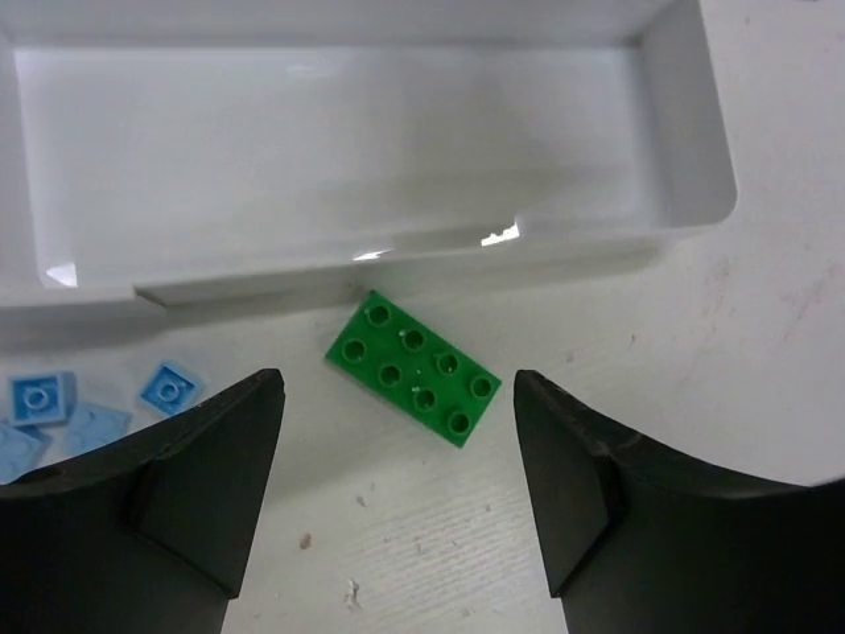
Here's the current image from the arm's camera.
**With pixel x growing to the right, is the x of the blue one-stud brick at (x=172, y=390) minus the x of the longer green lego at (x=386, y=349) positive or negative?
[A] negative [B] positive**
A

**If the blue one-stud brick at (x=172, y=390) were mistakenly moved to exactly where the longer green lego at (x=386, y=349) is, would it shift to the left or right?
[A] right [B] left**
A

